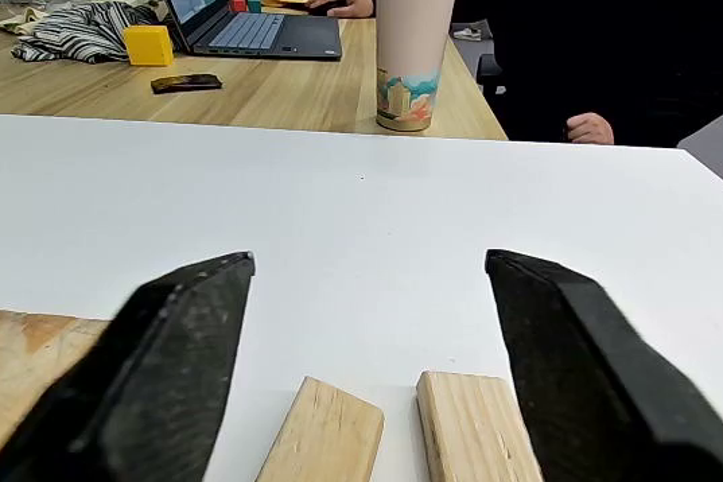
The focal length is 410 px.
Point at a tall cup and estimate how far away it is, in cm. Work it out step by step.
Location: (416, 20)
Edge pixels: (376, 26), (450, 26)
Span in the image = 450 − 376 = 74 px
True span ≈ 7.4 cm
Depth = focal length × true span ÷ span in the image = 410 × 7.4 ÷ 74 = 41.0 cm
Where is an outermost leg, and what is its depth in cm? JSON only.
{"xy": [484, 458], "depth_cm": 15.2}
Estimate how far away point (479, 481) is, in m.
0.15
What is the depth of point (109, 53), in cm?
61.3
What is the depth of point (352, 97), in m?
0.56
